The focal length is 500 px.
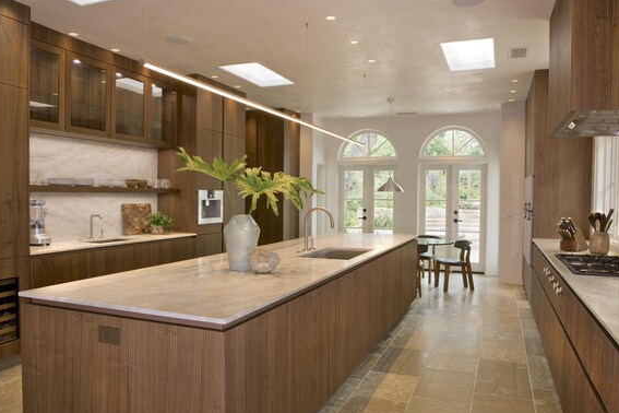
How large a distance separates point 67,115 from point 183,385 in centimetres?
363

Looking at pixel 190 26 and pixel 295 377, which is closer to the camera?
pixel 295 377

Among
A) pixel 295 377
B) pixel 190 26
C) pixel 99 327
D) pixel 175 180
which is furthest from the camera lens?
pixel 175 180

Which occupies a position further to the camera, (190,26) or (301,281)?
(190,26)

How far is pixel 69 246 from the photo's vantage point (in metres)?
4.60

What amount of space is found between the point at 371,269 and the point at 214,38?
2769mm

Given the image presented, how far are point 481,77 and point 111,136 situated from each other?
450 centimetres

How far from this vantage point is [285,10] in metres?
4.16

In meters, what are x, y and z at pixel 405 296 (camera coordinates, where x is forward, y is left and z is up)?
(5.60, -1.07, -1.01)

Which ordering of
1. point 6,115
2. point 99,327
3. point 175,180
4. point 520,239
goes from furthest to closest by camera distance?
point 520,239
point 175,180
point 6,115
point 99,327

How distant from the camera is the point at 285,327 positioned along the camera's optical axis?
239 cm

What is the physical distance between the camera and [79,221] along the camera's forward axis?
5.37 metres

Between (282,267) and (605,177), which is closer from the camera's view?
(282,267)

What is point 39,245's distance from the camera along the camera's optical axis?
454cm

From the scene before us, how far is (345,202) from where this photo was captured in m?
10.2

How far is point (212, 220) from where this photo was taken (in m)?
6.53

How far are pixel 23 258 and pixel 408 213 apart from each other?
275 inches

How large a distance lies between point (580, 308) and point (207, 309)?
1.75m

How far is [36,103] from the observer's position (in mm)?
4367

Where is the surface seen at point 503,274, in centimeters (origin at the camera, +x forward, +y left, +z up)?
(791, -306, -107)

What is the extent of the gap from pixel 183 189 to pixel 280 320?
14.1ft

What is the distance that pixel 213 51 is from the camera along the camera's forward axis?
5368mm

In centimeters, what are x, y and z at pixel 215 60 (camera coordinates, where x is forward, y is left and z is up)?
(571, 108, 168)
